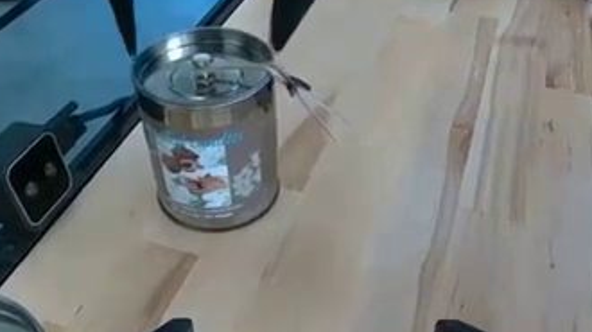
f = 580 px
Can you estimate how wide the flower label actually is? about 55 mm
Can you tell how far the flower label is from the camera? about 315 mm
